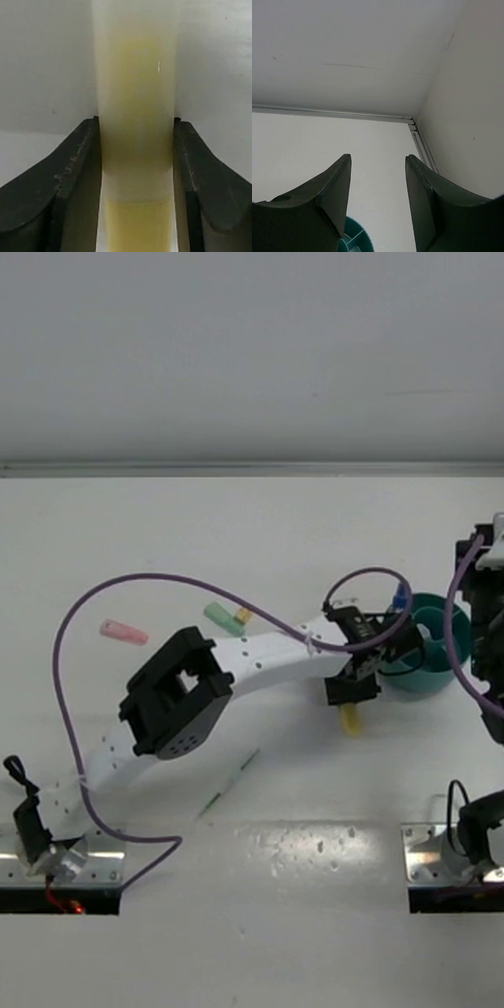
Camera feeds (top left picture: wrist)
Operator: Which is further off, the yellow marker at (135, 63) or pixel (25, 113)?
Robot: pixel (25, 113)
Operator: Could you figure out which of pixel (155, 16) and pixel (219, 118) is farther away?
Robot: pixel (219, 118)
Operator: Is pixel (237, 58) farther from the camera than pixel (49, 230), or is it the other way around?
Robot: pixel (237, 58)
Operator: What's the depth to pixel (53, 251)? Roughly is fine.
Robot: approximately 0.08 m
